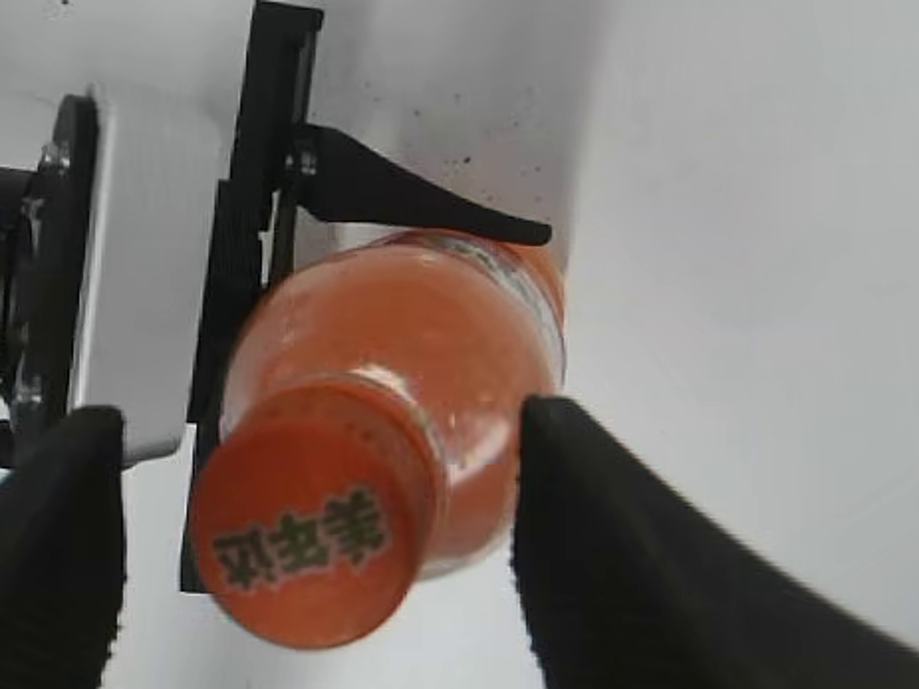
gripper aperture needed for the orange cap?
A: 3.1cm
B: 4.5cm
A
The bottle — depth?
A: 7.5cm
B: 11.7cm
C: 18.3cm
B
